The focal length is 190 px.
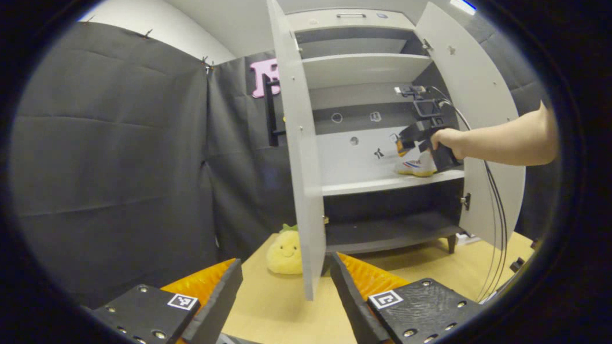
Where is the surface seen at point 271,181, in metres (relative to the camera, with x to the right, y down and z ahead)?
(-0.209, 0.065, 1.114)

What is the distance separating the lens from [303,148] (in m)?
0.31

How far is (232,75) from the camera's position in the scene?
4.119 ft

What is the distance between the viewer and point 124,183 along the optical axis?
1.851 ft

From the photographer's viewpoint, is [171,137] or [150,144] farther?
[171,137]

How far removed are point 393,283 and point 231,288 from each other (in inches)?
4.58

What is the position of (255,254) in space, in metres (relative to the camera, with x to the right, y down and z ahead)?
(-0.234, 0.458, 0.799)

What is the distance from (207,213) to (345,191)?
1063mm

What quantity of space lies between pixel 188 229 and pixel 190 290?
3.658ft

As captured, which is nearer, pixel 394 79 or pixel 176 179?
pixel 394 79

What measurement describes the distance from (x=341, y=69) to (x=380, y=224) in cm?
68.9

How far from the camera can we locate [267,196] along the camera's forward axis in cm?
111.9

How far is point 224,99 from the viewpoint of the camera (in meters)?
1.23

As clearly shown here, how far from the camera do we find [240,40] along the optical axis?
8.560 feet

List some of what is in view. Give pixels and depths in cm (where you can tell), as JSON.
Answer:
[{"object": "yellow plush toy", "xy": [284, 251], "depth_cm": 60.3}, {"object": "shoe cabinet", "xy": [370, 187], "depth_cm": 45.2}, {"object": "wooden table", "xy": [283, 314]}]

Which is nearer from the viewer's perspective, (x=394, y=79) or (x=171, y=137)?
(x=394, y=79)

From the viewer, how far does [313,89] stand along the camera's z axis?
2.369 feet

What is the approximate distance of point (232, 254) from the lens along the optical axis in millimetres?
1181
